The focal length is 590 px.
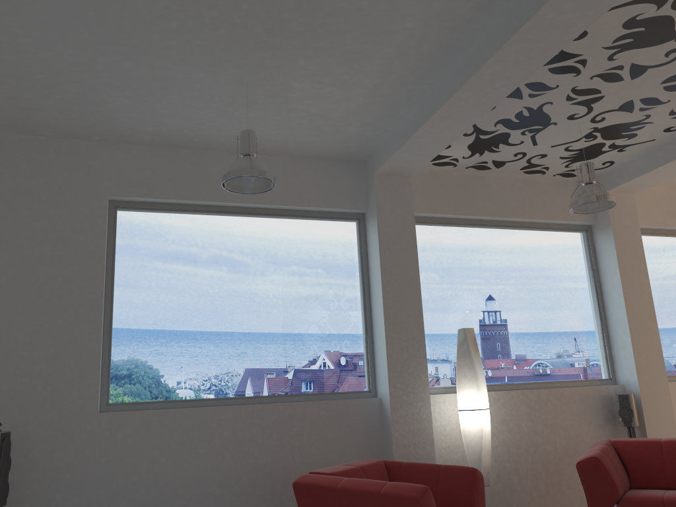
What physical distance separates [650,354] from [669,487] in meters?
1.80

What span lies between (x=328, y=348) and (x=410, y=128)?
2.13 m

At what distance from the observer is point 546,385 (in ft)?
19.9

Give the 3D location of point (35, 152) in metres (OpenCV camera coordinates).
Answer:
(-2.55, -0.85, 4.94)

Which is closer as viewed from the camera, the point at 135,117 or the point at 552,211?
the point at 135,117

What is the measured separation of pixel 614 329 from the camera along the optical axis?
6393 mm

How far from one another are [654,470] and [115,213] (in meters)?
5.04

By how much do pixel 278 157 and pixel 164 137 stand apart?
1079 mm

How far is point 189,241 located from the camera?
529 centimetres

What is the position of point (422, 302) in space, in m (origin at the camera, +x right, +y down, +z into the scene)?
(0.84, 0.49, 5.88)

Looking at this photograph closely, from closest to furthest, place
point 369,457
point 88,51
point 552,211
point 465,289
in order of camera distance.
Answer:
1. point 88,51
2. point 369,457
3. point 465,289
4. point 552,211

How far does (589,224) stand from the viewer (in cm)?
671

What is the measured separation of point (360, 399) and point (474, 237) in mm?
2168

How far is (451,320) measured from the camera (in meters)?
5.93

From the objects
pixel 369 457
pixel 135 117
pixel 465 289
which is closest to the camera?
pixel 135 117

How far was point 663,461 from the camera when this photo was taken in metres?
4.83

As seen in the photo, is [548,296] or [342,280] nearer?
[342,280]

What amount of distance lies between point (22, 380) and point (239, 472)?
184 centimetres

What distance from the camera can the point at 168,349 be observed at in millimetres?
5006

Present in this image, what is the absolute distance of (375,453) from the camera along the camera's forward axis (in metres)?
5.22

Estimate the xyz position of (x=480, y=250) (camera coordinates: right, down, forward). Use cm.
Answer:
(152, -3, 625)

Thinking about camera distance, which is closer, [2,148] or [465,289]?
[2,148]

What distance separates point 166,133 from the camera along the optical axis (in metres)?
5.04
